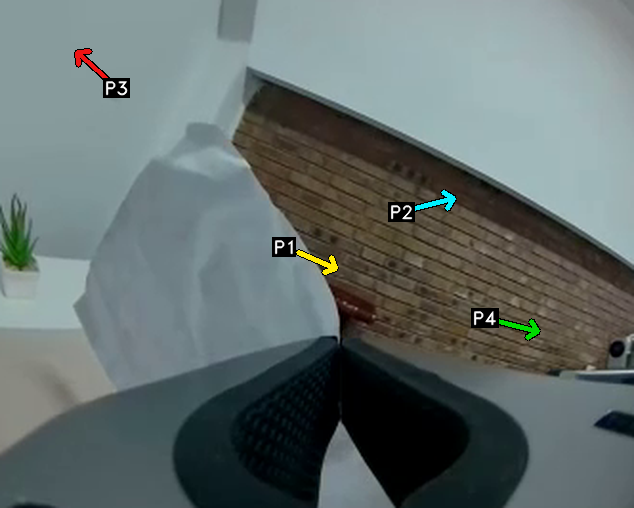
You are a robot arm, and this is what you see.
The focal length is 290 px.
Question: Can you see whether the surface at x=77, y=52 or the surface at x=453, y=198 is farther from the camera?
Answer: The surface at x=453, y=198

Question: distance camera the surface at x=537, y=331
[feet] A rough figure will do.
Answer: Approximately 4 feet

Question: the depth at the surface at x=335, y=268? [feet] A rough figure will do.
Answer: Approximately 4 feet

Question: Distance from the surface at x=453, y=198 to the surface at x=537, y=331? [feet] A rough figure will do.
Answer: Approximately 3 feet

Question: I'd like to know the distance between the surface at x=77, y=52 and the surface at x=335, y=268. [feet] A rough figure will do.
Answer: Approximately 4 feet

